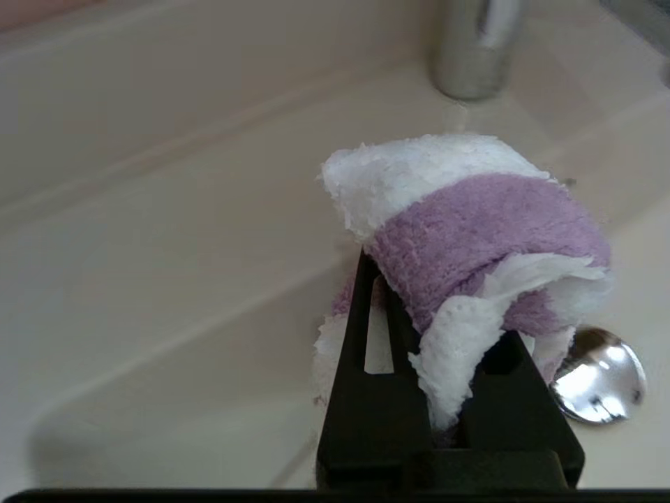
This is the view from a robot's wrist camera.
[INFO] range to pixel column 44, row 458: 22.5 centimetres
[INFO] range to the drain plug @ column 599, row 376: 29.2 centimetres
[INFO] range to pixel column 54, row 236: 28.1 centimetres
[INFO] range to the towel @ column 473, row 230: 8.4 centimetres
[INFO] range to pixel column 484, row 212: 8.6 centimetres
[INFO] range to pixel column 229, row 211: 27.7 centimetres
